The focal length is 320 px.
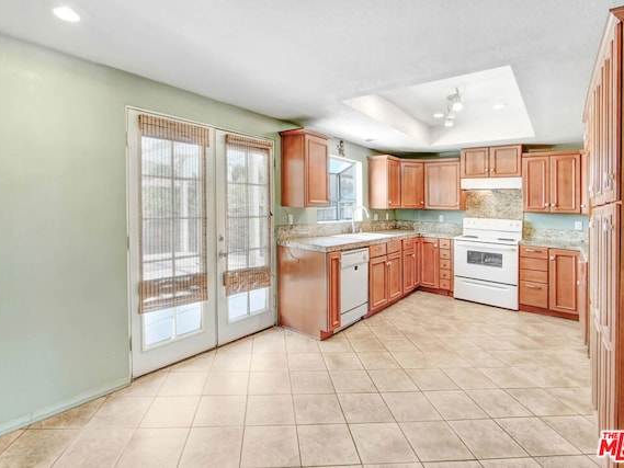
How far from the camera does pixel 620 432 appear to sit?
4.52ft

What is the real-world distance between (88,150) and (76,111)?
270 mm

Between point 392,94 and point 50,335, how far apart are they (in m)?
3.95

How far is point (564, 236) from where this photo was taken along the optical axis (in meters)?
4.79

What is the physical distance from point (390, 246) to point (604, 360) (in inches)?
119

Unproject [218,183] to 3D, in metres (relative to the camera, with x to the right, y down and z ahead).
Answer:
(-0.92, -0.50, 3.12)

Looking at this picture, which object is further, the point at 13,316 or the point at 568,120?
the point at 568,120

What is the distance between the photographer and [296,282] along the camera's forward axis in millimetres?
3677

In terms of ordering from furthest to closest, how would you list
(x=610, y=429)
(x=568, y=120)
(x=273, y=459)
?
(x=568, y=120), (x=273, y=459), (x=610, y=429)

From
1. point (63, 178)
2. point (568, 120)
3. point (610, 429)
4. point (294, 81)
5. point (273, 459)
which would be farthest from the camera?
point (568, 120)

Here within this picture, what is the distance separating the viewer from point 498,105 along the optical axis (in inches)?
167

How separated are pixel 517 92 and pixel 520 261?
2187mm

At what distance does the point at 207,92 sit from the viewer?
2881 mm

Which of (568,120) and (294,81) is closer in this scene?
(294,81)

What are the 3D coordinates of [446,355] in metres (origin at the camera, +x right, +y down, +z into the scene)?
(1.27, 1.16, 3.11)

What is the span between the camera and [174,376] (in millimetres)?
2637

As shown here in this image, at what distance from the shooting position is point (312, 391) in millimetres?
2461

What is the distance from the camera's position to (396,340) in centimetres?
347

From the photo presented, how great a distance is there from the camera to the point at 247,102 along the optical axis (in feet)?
10.4

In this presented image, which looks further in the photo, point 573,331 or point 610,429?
point 573,331

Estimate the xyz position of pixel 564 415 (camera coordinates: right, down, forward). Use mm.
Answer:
(1668, 1207, 2205)

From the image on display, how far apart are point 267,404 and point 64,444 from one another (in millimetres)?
1227

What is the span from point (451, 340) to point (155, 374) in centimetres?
292
